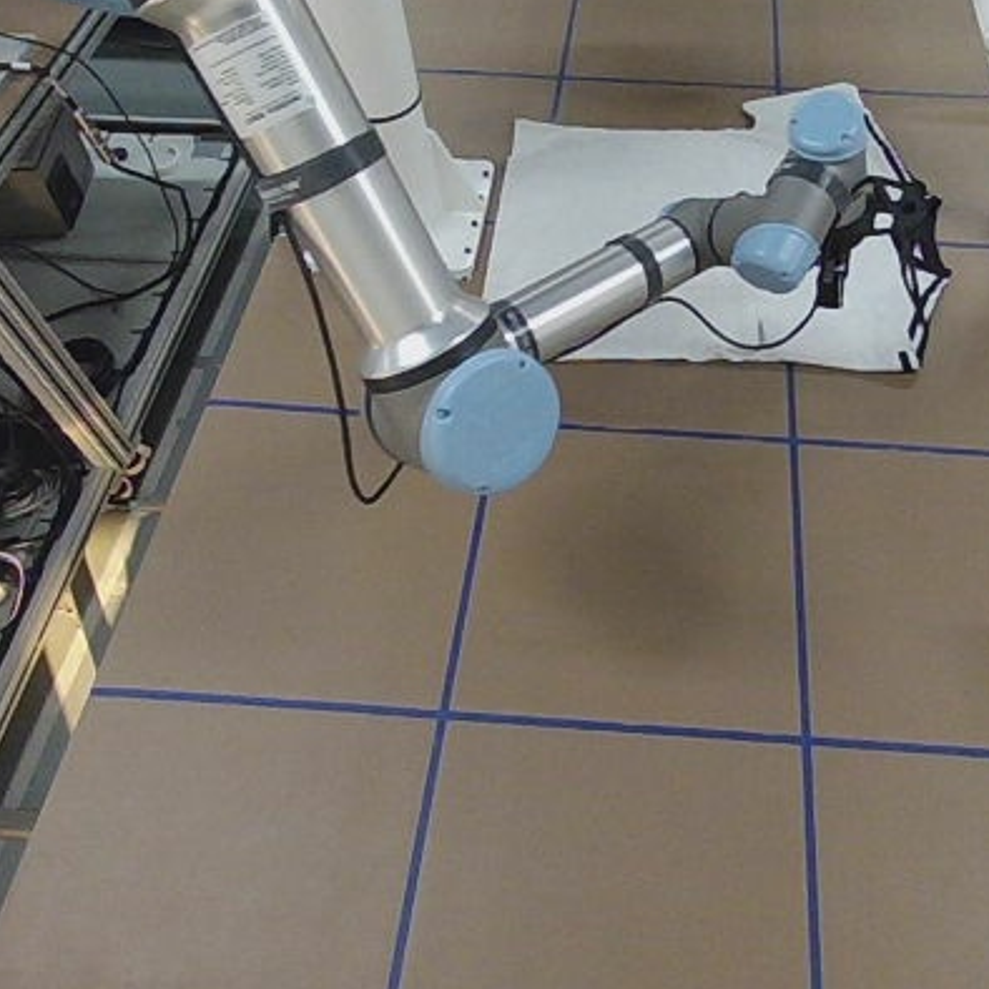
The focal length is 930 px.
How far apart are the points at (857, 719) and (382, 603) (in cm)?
55.9
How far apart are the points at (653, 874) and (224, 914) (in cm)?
42.3
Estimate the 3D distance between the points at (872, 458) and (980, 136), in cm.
74.7
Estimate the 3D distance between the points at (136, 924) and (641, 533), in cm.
66.3
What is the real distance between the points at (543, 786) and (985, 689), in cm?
50.1
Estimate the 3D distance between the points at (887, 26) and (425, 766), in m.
1.609
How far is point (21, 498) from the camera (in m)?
1.962
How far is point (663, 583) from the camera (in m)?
1.114
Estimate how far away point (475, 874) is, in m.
0.929
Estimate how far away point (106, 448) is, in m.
2.052
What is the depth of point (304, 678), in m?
1.044
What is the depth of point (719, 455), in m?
1.221
